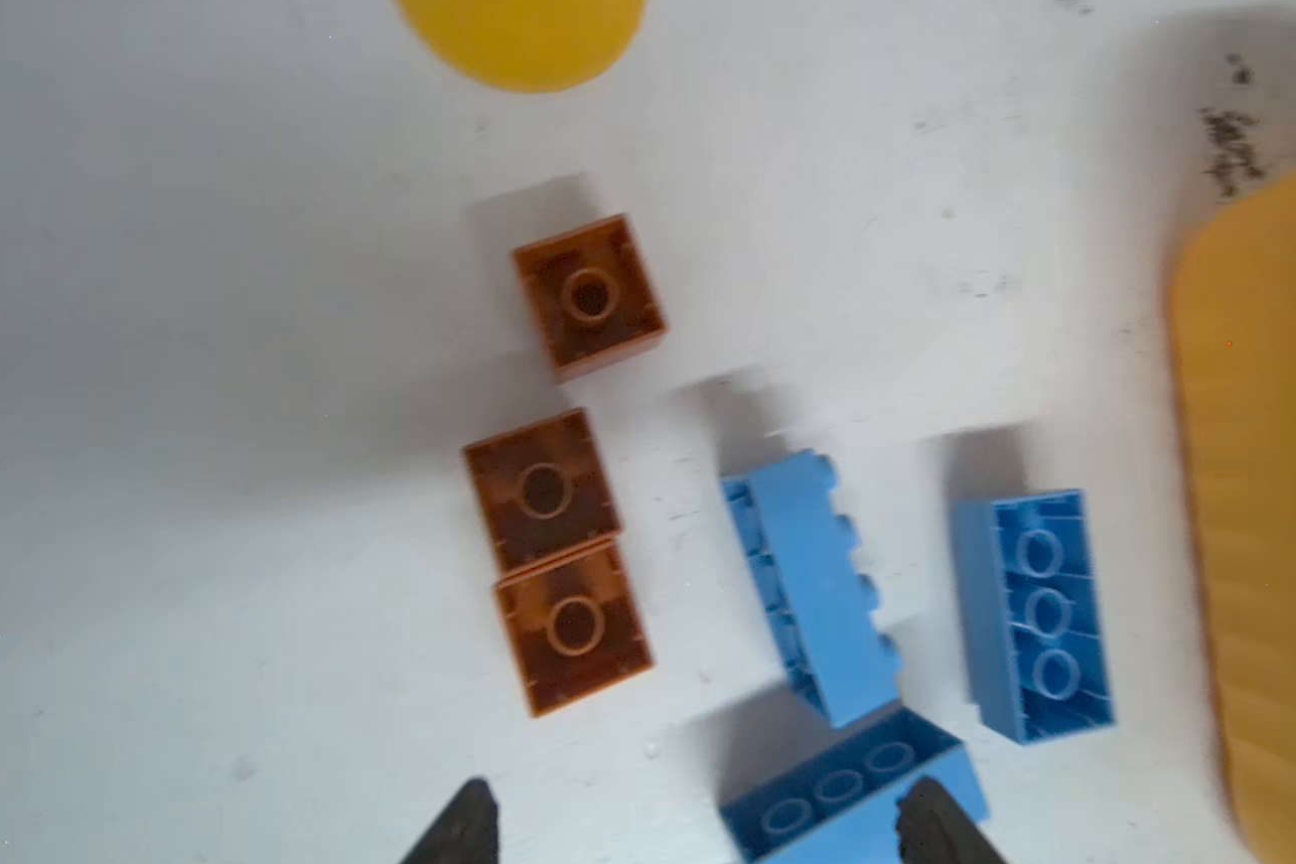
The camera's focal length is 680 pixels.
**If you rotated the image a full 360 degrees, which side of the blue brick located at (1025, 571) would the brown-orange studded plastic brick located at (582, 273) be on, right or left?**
left

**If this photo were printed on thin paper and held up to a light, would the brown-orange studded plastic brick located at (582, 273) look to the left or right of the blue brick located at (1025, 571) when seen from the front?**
left

